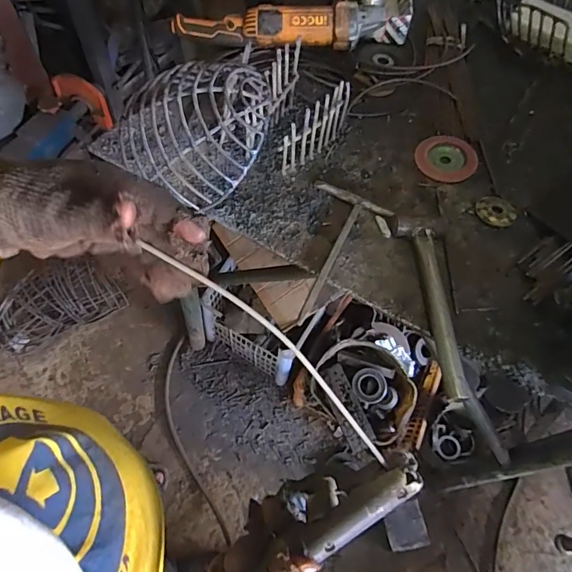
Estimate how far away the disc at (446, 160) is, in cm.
69.3
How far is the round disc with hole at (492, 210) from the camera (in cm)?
64.4
